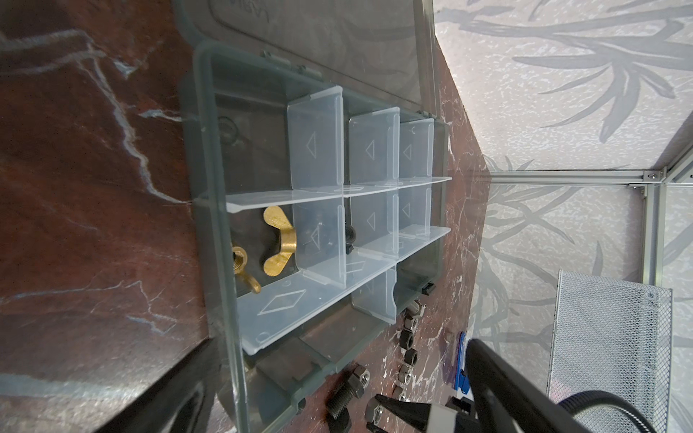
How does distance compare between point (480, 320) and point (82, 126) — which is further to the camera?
point (480, 320)

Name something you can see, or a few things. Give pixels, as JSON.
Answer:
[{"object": "black screw", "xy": [350, 236]}]

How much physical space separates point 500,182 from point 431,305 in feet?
1.882

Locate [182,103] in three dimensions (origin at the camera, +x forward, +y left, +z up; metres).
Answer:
(0.124, 0.083, 0.054)

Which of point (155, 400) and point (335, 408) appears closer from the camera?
point (155, 400)

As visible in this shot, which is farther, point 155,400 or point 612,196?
point 612,196

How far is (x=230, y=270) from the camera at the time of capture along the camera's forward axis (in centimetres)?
11.6

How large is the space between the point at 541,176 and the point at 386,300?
796 mm

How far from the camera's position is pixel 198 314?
154 mm

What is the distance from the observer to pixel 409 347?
0.389 m

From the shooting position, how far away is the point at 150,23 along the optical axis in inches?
4.83

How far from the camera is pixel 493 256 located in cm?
80.2

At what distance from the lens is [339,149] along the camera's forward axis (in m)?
0.155

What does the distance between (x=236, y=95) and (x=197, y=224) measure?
0.259 ft

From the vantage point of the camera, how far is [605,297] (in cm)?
62.1

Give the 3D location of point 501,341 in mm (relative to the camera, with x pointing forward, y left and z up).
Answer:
(739, -476, -357)

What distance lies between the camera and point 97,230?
0.379 ft

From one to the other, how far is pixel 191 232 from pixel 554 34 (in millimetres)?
547
